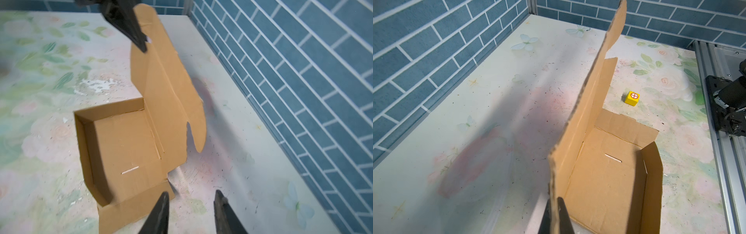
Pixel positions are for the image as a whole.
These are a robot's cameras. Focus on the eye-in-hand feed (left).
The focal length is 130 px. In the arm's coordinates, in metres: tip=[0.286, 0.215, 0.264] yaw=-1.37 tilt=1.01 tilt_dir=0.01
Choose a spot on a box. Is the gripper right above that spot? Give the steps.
Box: pixel (125, 146)
Spot straight below the gripper: (157, 200)
Error right in the picture ≈ -0.093 m
Error up in the picture ≈ 0.113 m
Picture right, in the arm's axes = (cos(yaw), sin(yaw)) = (cos(-1.37), sin(-1.37)) = (0.199, -0.980)
Picture up, in the arm's axes = (-sin(yaw), cos(yaw)) = (0.980, 0.199)
Move = error right × picture right + error up × picture up = -0.093 × (0.199, -0.980) + 0.113 × (0.980, 0.199) = (0.092, 0.114) m
New position = tip + move = (0.286, 0.215) + (0.092, 0.114) = (0.378, 0.329) m
Distance to move = √(0.092² + 0.114²) = 0.146 m
Lined up (within 0.02 m)? 0.146 ≥ 0.02, so no
